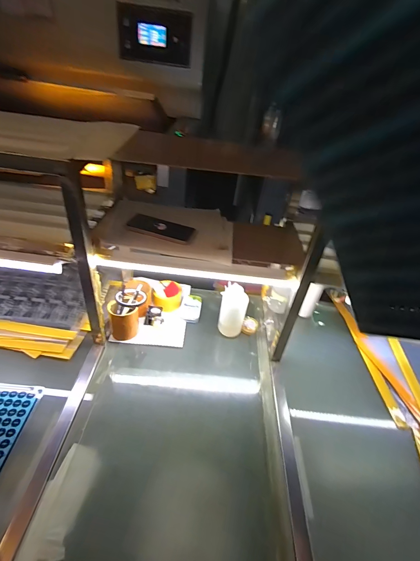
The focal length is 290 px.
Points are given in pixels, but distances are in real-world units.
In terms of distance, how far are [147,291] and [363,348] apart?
72.2cm

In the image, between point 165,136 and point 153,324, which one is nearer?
point 153,324

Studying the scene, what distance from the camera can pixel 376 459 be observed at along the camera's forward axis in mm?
713

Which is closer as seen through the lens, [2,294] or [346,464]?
[346,464]

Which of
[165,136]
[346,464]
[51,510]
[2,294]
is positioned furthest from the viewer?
[165,136]

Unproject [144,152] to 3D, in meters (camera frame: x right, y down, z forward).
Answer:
(-0.526, -1.034, 2.317)

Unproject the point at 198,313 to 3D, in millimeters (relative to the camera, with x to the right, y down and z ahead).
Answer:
(-40, 109, 959)

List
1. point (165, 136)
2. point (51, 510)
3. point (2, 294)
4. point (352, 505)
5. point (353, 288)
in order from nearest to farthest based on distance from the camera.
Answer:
point (353, 288) < point (51, 510) < point (352, 505) < point (2, 294) < point (165, 136)

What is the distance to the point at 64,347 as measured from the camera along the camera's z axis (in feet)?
2.69

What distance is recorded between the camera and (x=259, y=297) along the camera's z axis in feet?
3.59

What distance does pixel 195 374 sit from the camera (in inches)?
31.72

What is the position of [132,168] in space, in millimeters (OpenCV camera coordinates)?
(-499, -718, 1853)

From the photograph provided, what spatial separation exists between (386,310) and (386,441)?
19.85 inches

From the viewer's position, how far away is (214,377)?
80.6 cm

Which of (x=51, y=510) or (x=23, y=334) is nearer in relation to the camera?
(x=51, y=510)

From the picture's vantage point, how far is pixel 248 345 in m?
0.92

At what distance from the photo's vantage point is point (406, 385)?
0.85 meters

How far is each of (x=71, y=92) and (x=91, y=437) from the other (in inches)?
75.90

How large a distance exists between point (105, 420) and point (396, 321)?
640 mm

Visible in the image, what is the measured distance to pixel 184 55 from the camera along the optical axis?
206.2 centimetres

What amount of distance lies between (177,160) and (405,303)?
2503mm

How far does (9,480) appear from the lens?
1.859 feet

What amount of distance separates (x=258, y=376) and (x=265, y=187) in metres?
1.33
